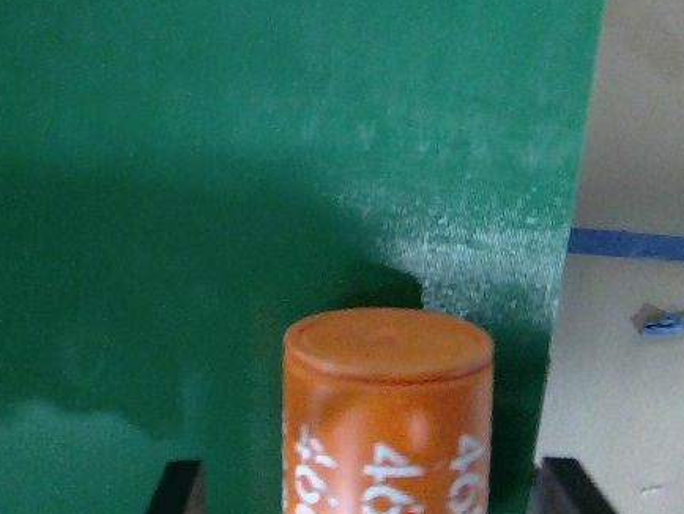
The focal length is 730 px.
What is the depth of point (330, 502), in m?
0.15
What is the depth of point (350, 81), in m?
0.17
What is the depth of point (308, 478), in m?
0.15
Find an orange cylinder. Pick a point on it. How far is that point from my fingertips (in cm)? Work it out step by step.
Where the fingertips would meet: pixel (377, 484), depth ≈ 16.0 cm
Orange cylinder: pixel (388, 385), depth ≈ 14.3 cm
Forward = object depth − fingertip depth = 14.3 − 16.0 = -1.7 cm
Right of the fingertips ≈ 0.1 cm
Down from the fingertips ≈ -2.6 cm
Total distance = √(forward² + right² + down²) = √((-1.7)² + 0.1² + (-2.6)²) = 3.1 cm
